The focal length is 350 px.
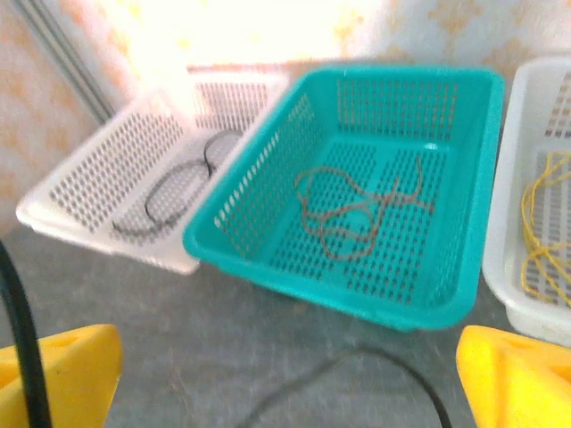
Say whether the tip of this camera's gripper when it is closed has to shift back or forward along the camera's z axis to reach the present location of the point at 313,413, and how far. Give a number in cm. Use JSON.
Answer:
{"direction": "forward", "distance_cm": 21.6}

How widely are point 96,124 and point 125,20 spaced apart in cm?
28.0

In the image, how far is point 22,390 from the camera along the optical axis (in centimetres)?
6.2

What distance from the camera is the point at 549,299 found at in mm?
323

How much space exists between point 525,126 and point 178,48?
547 mm

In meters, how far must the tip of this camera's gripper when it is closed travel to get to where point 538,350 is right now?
0.06

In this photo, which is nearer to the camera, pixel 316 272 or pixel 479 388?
pixel 479 388

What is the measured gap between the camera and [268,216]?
44.4cm

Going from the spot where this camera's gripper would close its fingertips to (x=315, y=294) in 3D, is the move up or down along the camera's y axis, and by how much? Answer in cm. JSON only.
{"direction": "down", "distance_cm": 2.9}

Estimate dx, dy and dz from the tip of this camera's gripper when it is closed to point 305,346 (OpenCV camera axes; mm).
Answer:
(16, 101, 257)

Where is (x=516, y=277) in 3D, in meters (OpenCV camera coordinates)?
(0.224, 0.066, 0.341)

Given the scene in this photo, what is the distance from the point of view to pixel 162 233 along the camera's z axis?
0.50m

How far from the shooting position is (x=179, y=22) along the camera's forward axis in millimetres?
572

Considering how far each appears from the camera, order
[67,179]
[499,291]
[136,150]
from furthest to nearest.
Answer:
[136,150], [67,179], [499,291]

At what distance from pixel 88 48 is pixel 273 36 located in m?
0.41

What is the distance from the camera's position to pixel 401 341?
33.4 centimetres

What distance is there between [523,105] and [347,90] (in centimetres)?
22.3

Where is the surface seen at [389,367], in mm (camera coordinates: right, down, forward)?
(93, 145, 321)

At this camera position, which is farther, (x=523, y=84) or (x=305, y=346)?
(x=523, y=84)

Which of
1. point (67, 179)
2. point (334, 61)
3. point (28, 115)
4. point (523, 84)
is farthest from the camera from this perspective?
point (28, 115)

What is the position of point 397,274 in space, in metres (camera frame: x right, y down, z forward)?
(0.119, 0.069, 0.383)

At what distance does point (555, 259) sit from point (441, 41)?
0.30 meters

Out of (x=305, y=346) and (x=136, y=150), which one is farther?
(x=136, y=150)

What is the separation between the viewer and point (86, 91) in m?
0.74

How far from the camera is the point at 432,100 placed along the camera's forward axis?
0.46 m

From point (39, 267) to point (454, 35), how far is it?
0.66 m

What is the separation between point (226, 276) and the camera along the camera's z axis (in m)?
0.43
